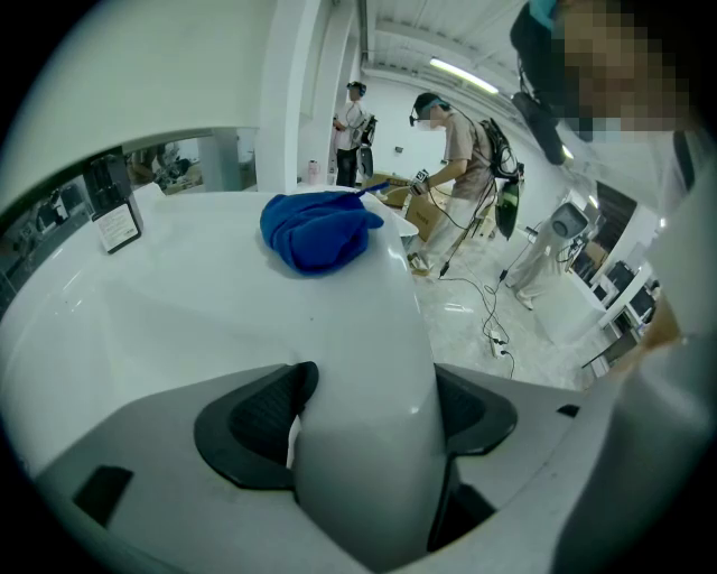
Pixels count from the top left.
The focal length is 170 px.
Give me the range from the camera to the surface at column 267, row 258. Measure in centimetres. No need to be exact. Answer in a sentence.
Answer: Measured from the camera, the surface at column 267, row 258 is 14 centimetres away.
Estimate, in the real 3D scene, the distance from the blue cloth located at column 322, row 229 to the surface at column 393, row 192. Measure in centimetres. No need to be exact. Answer in a sentence.
Answer: The estimated distance from the surface at column 393, row 192 to the blue cloth located at column 322, row 229 is 323 centimetres.
Report the depth value at the surface at column 292, row 424. Measure in centimetres. No need to be exact. Answer in a sentence.
Answer: The distance from the camera to the surface at column 292, row 424 is 7 centimetres.
Looking at this photo, what's the depth of the surface at column 320, row 271? Measure in centimetres. No need to be exact. Answer in a sentence.
Answer: The camera depth at the surface at column 320, row 271 is 13 centimetres.
When you look at this photo, can you tell me which of the two, the surface at column 277, row 383 or the blue cloth located at column 322, row 229, is positioned farther away from the camera that took it? Answer in a sentence.
Answer: Of the pair the surface at column 277, row 383 and the blue cloth located at column 322, row 229, the one farther out is the blue cloth located at column 322, row 229.
Where along the depth axis is the surface at column 324, row 149, counting from the camera? Measure in centimetres. No need to be exact. Answer in a sentence.
Answer: From the lens, the surface at column 324, row 149 is about 153 centimetres away.
Report the depth value at the surface at column 283, row 316. Measure in centimetres. No need to be exact. Answer in a sentence.
Answer: The camera sees the surface at column 283, row 316 at a depth of 11 centimetres.
